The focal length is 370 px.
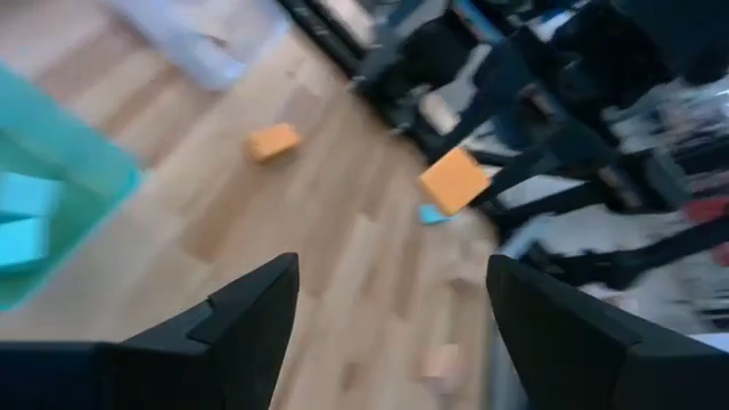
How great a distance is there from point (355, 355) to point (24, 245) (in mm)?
318

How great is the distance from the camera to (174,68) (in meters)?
0.39

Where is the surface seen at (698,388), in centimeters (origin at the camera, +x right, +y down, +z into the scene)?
(4.2, 2.3, 4.6)

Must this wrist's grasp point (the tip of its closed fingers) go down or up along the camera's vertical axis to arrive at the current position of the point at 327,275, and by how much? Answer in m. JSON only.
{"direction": "down", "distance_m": 0.060}

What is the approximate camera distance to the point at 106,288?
0.946 feet

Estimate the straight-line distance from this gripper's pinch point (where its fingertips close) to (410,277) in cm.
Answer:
43.5

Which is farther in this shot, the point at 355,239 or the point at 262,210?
the point at 355,239

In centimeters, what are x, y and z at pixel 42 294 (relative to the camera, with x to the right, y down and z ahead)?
(-23.3, 6.2, 26.2)

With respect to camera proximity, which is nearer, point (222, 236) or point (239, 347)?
point (239, 347)

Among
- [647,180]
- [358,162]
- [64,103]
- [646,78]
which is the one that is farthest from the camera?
[358,162]

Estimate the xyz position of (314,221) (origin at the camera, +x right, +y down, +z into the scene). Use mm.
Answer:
(-63, 16, 451)

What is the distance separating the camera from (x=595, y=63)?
230 millimetres

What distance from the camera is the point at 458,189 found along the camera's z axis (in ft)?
0.62

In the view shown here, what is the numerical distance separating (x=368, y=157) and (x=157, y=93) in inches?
11.41

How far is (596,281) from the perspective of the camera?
2.648ft

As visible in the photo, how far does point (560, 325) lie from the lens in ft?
0.24

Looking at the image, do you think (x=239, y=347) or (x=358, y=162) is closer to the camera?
(x=239, y=347)

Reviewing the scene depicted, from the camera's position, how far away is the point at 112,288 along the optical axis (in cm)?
29.1

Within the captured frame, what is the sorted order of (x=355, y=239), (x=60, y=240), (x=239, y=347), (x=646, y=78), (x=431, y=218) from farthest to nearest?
(x=431, y=218)
(x=355, y=239)
(x=60, y=240)
(x=646, y=78)
(x=239, y=347)

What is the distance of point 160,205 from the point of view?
336mm

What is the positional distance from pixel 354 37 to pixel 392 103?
125 millimetres

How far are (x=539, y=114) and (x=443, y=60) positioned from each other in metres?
0.32

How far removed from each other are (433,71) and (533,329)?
522mm

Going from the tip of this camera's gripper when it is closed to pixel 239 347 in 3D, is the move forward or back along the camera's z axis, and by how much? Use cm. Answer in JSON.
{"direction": "back", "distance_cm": 4.2}

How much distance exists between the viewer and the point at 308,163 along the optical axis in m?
0.47

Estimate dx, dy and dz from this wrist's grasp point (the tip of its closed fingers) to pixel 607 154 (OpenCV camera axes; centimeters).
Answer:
(14.8, -5.5, 13.1)

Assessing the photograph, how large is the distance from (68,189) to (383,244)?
0.35 m
